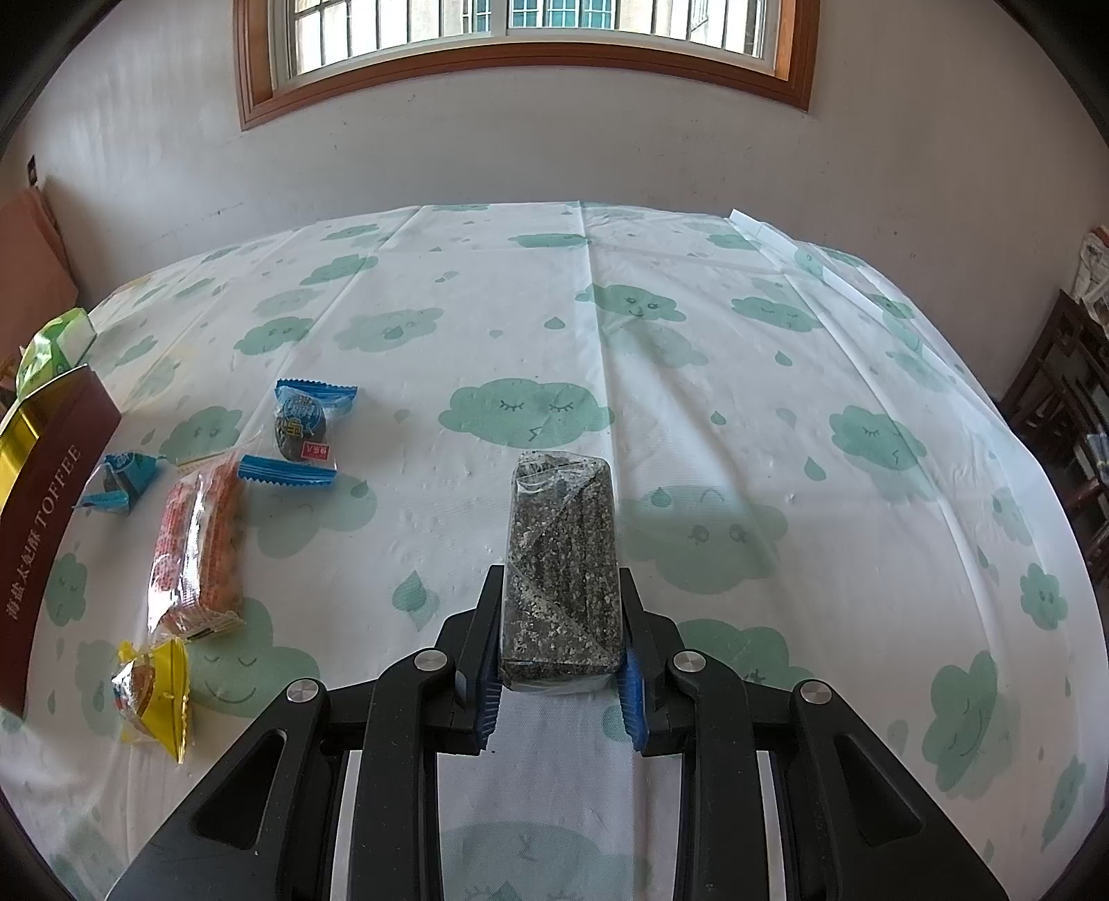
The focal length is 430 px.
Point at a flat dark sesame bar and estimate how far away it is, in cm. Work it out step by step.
Position in the image: (562, 562)
Endpoints: (504, 571), (618, 571)
Size in pixels = 618 - 504 = 114 px
Real size ~ 2.6 cm
Depth = focal length * real size / size in pixels = 430 * 2.6 / 114 = 9.8 cm
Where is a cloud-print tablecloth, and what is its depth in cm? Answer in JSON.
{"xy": [694, 333], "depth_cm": 22.9}
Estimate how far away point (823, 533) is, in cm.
14.3
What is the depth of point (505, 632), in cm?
8.5
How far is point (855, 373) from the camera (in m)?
0.22
